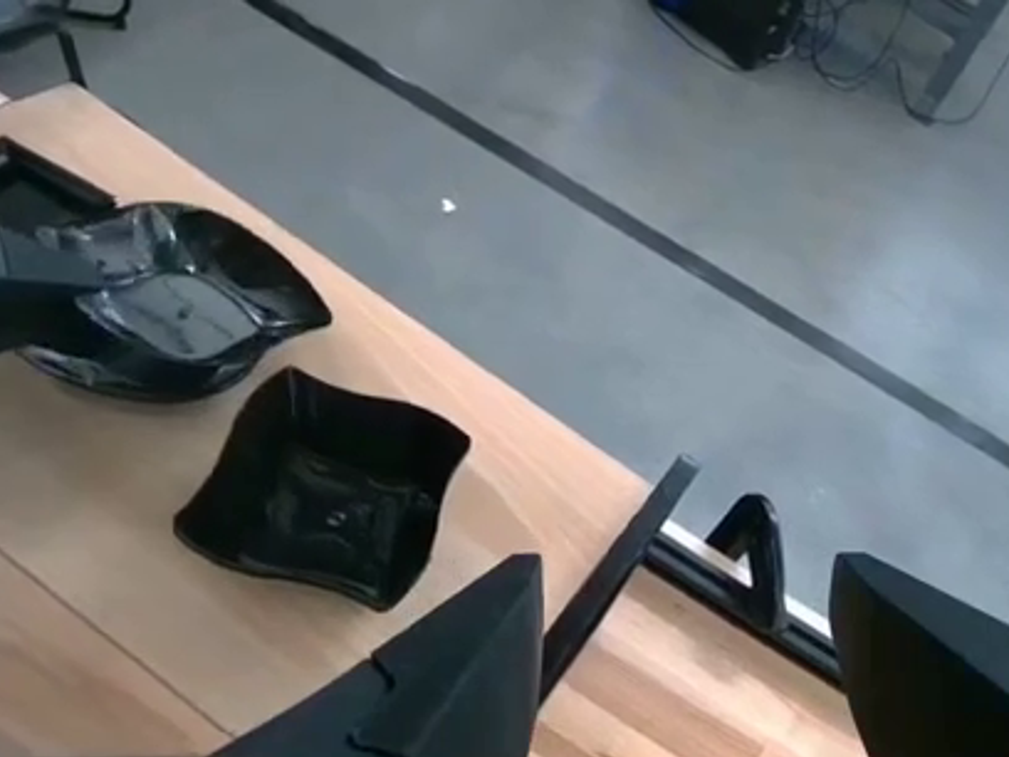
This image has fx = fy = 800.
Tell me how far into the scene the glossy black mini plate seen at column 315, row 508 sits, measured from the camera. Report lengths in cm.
33.0
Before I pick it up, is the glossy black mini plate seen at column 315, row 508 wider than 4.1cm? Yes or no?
Yes.
